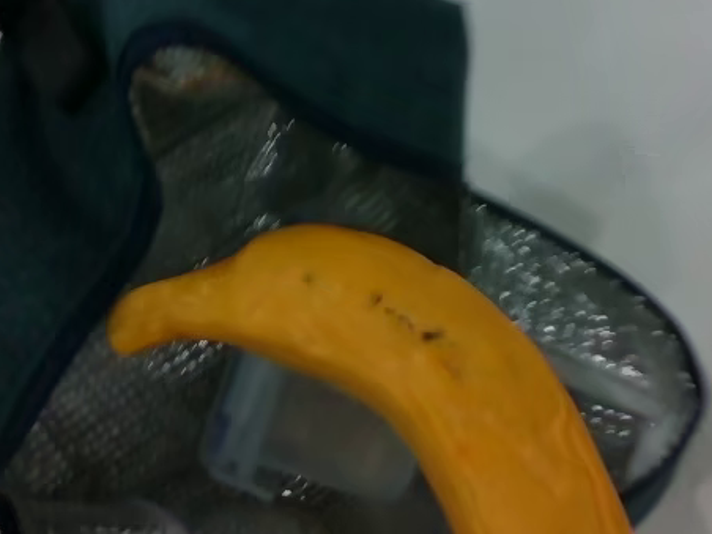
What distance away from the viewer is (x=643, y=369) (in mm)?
283

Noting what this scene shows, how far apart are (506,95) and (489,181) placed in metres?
0.053

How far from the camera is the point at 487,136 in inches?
18.52

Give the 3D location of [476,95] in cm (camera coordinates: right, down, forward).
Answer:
(6.1, -8.7, 48.4)

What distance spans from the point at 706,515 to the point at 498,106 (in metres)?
0.217

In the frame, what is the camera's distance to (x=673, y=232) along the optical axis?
43.0 cm

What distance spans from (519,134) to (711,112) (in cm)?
9.2

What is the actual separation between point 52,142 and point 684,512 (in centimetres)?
27.4

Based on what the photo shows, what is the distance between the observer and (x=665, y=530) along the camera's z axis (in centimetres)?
37.0

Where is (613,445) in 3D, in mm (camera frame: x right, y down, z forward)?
(75, 52, 278)

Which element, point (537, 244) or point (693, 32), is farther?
point (693, 32)

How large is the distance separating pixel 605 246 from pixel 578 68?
0.106 m

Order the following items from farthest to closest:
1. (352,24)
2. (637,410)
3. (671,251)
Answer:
(671,251)
(637,410)
(352,24)

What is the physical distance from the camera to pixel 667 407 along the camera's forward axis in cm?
27.9

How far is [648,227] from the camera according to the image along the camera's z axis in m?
0.433

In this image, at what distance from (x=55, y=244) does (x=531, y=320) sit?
5.58 inches

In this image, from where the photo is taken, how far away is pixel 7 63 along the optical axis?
225 mm

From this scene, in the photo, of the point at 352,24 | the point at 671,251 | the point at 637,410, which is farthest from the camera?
the point at 671,251

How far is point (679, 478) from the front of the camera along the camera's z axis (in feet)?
1.240

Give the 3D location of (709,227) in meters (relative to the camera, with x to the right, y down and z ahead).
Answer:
(0.159, -0.018, 0.429)

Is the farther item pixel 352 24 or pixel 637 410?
pixel 637 410

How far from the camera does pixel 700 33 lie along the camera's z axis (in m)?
0.485

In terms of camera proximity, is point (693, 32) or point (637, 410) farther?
point (693, 32)
